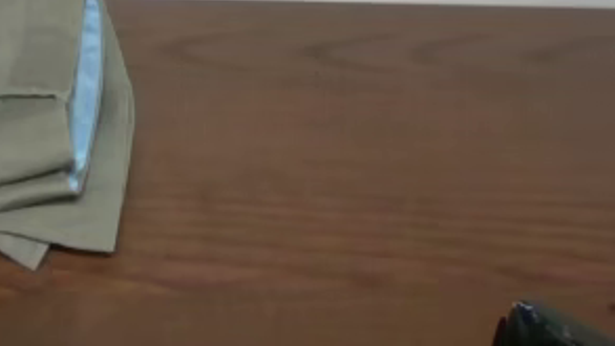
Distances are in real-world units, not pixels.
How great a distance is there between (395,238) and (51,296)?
0.183 m

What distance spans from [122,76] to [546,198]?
0.264 metres

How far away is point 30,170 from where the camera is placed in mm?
309

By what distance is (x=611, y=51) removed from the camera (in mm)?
634

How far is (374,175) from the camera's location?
42.8 centimetres

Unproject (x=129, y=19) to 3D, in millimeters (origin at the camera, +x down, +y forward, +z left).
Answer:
(-126, 541, 147)

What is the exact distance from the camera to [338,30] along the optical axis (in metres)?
0.585

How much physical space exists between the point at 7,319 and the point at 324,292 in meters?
0.148

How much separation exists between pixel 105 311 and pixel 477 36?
0.431 m

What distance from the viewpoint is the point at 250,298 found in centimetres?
33.0

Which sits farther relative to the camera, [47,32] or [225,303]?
[47,32]

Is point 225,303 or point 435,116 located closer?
point 225,303

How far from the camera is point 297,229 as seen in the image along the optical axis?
0.375 meters

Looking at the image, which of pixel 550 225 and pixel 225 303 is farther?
pixel 550 225

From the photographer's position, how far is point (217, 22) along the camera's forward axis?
56.6cm

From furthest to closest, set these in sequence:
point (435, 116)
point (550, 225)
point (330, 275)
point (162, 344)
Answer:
1. point (435, 116)
2. point (550, 225)
3. point (330, 275)
4. point (162, 344)

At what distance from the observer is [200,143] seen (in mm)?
423

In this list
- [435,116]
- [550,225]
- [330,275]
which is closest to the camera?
[330,275]

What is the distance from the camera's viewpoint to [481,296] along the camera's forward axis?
1.186 feet

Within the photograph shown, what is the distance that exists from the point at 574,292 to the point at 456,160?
0.363ft

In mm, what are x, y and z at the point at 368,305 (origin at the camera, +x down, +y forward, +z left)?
(62, 342, -26)

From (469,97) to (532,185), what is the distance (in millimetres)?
103

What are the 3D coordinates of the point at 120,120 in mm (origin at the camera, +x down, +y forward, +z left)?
(-30, 385, 109)
